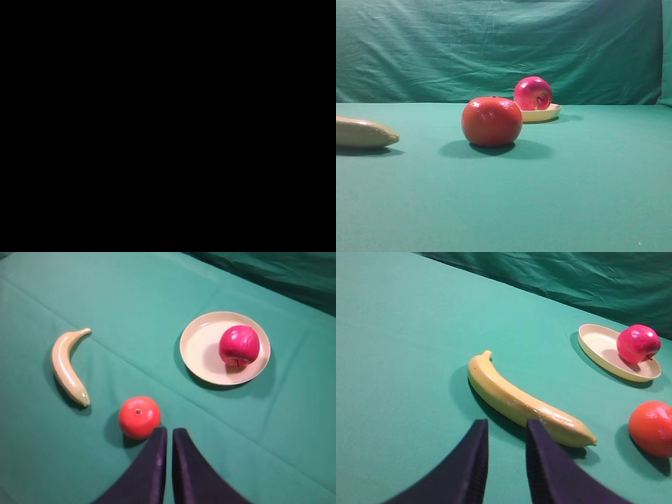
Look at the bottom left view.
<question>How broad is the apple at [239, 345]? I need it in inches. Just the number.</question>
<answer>2.7</answer>
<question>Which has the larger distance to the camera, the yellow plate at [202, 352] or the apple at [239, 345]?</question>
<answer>yellow plate</answer>
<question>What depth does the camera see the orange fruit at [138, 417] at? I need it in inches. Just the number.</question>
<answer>15.9</answer>
